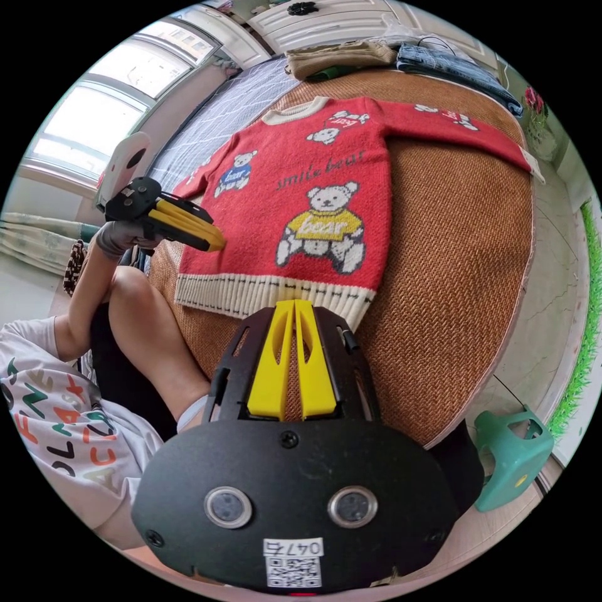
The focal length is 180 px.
I want to know how far the spot at pixel [207, 206] is from the camera.
Answer:
27.6 centimetres
I want to know how far the spot at pixel [319, 157] is from the camera.
Answer:
18.6 centimetres
I want to know how far the spot at pixel [390, 201] is from the camera.
Answer:
14.0 centimetres
I want to know how far the spot at pixel [449, 375] is from the camera.
Answer:
10.9 centimetres
I want to know how far the spot at pixel [207, 203] is from the camera.
Answer:
27.7 centimetres
